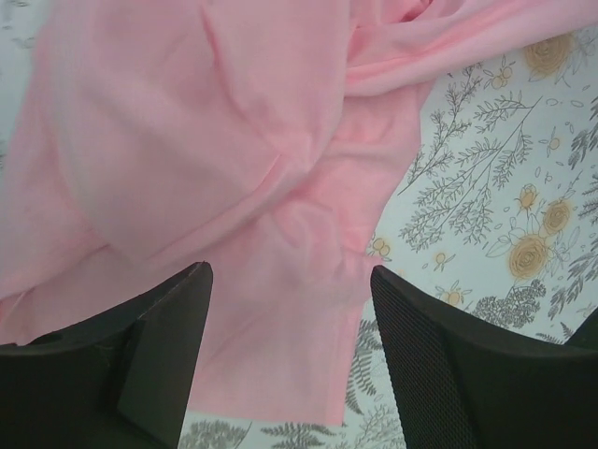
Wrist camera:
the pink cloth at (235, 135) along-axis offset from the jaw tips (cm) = 9.9
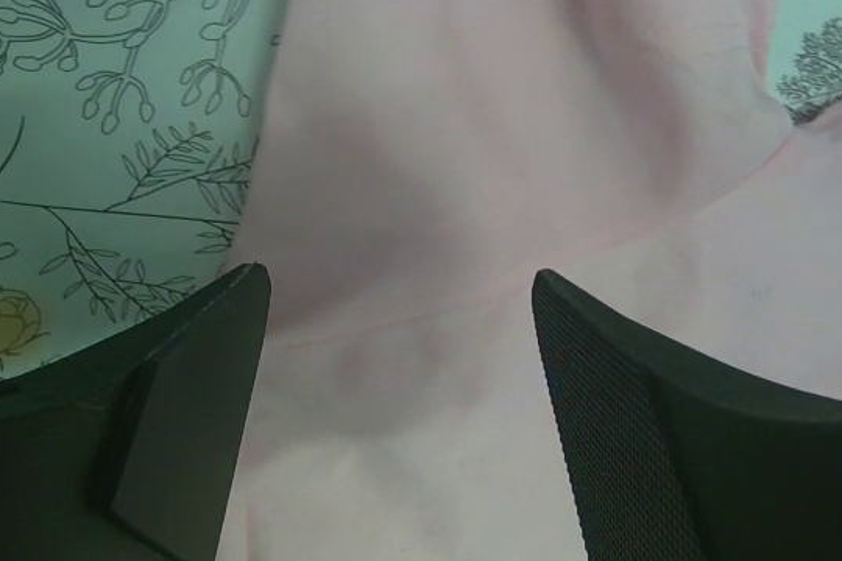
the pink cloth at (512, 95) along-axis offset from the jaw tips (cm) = 5.3
